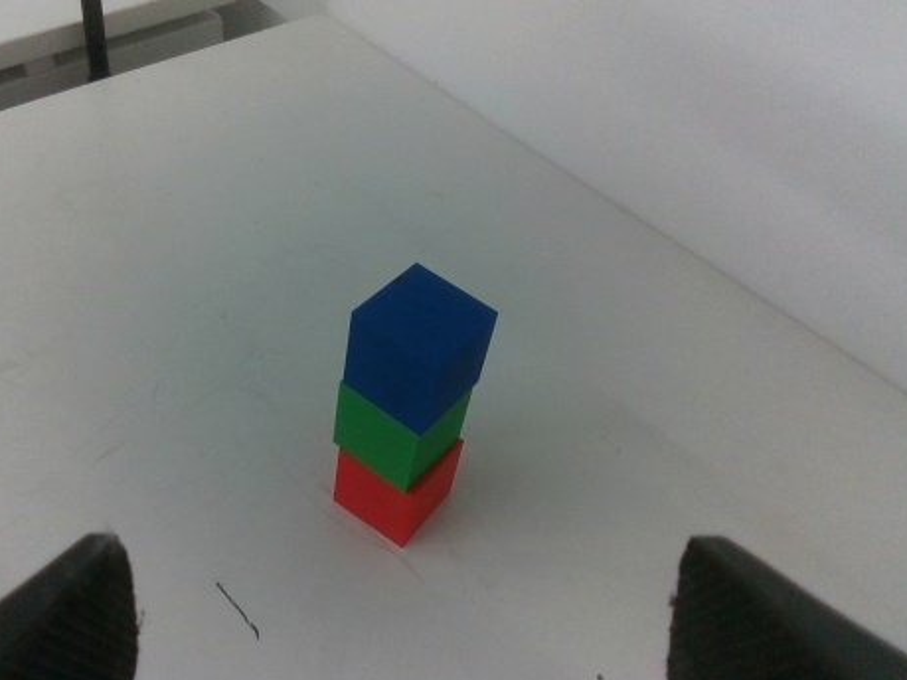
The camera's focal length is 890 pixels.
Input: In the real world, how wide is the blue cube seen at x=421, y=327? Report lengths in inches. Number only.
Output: 2.8
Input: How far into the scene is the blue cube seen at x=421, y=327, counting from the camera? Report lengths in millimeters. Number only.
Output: 413
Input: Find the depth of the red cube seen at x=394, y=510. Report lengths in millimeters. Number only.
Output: 482
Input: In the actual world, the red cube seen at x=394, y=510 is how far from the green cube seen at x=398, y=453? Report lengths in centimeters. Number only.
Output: 4.7
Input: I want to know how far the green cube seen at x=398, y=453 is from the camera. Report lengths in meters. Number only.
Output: 0.450
